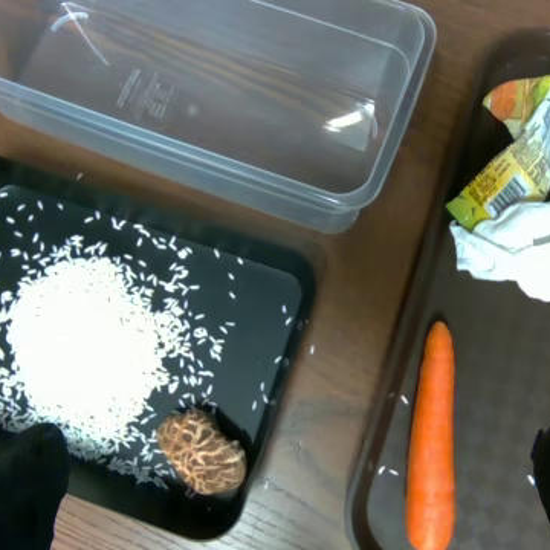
### If you swept your gaze across the photo from one side edge to the other, which edge, right or left, should you start from to reach the white tissue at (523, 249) as late as possible?
left

### Splitting the image with a vertical line between the white tissue and the orange carrot, is the white tissue in the left or right part?
right

